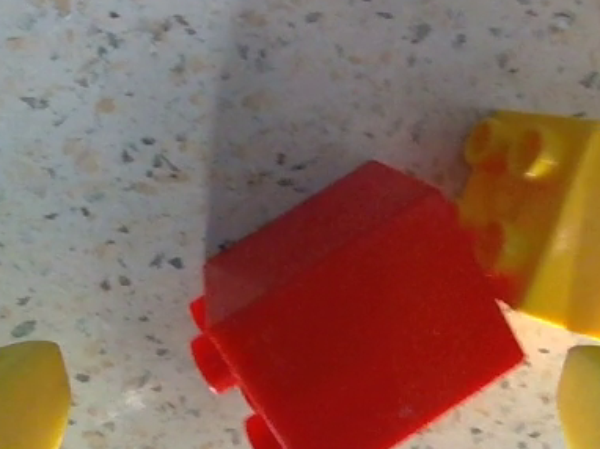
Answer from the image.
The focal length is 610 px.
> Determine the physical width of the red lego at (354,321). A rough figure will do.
Around 4 cm
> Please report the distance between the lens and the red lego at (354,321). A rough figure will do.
Around 9 cm
